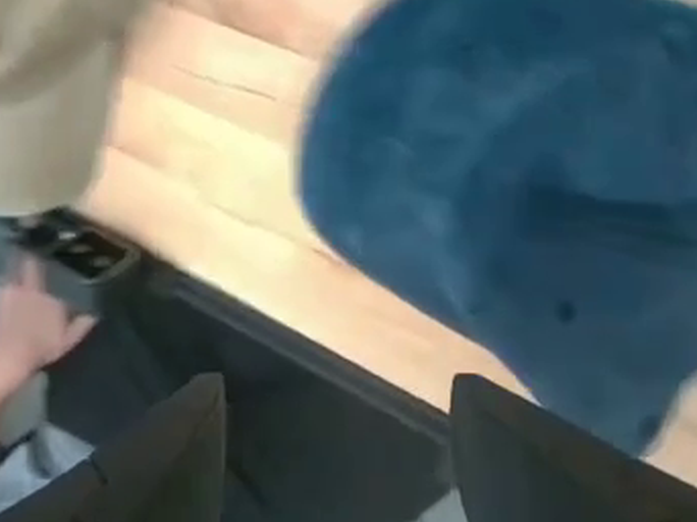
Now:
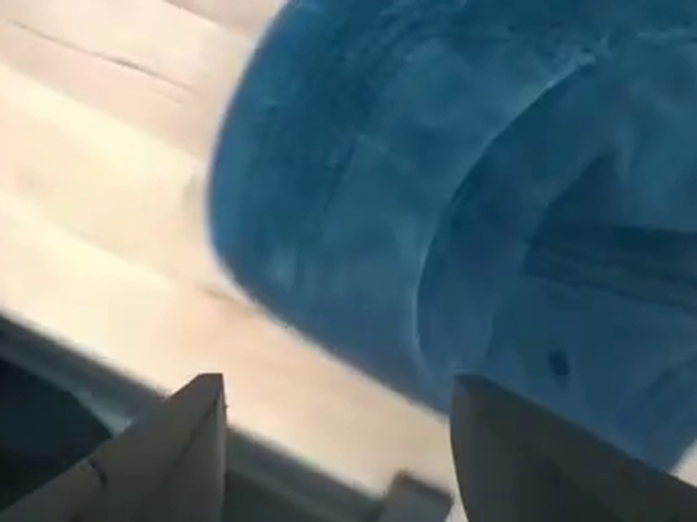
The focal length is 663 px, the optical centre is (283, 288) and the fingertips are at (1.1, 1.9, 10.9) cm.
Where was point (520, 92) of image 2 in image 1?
[507, 102]
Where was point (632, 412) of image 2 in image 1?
[637, 351]
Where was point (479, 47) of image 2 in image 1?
[477, 69]
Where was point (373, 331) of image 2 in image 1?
[422, 284]
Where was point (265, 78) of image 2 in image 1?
[326, 100]
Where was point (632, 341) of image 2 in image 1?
[633, 291]
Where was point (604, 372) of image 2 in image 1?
[609, 316]
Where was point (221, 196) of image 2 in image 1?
[306, 184]
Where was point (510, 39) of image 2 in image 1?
[500, 61]
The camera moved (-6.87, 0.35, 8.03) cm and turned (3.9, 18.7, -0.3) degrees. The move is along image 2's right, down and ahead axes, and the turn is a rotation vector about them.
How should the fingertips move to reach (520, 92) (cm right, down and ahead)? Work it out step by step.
Match in image 1: (507, 102)
Lens distortion: small
Corrected for the turn = (507, 102) rotated by (-3.9, -18.7, 0.3) degrees = (282, 159)
Shift in x = 282 - 520 = -238 px
Pixels from centre = 282 - 283 = -1 px
Depth = (focal length * move right - pixels from centre * move ahead) / shift = (663 * (-6.87) - (-1) * 8.03) / (-238) = (-4554.81 - (-8.03)) / (-238) = -4546.78 / (-238) = 19.1 cm
Right of the camera = (x - centre x) * depth / focal length = (520 - 283) * 19.1 / 663 = 6.8 cm
Down from the camera = (y - centre y) * depth / focal length = (92 - 288) * 19.1 / 663 = -5.6 cm
From the fingertips = (right, down, depth) - fingertips = (6.8, -5.6, 19.1) - (1.1, 1.9, 10.9) = (5.7, -7.5, 8.2) cm
Between the fingers? no
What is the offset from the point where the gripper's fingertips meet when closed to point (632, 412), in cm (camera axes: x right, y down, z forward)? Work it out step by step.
Match in image 1: (637, 351)
Lens distortion: small
Corrected for the turn = (637, 351) rotated by (-3.9, -18.7, 0.3) degrees = (394, 389)
Shift in x = 394 - 632 = -238 px
Pixels from centre = 394 - 283 = 111 px
Depth = (focal length * move right - pixels from centre * move ahead) / shift = (663 * (-6.87) - 111 * 8.03) / (-238) = (-4554.81 - 891.33) / (-238) = -5446.14 / (-238) = 22.9 cm
Right of the camera = (x - centre x) * depth / focal length = (632 - 283) * 22.9 / 663 = 12.1 cm
Down from the camera = (y - centre y) * depth / focal length = (412 - 288) * 22.9 / 663 = 4.3 cm
From the fingertips = (right, down, depth) - fingertips = (12.1, 4.3, 22.9) - (1.1, 1.9, 10.9) = (11.0, 2.4, 12.0) cm
Between the fingers? no
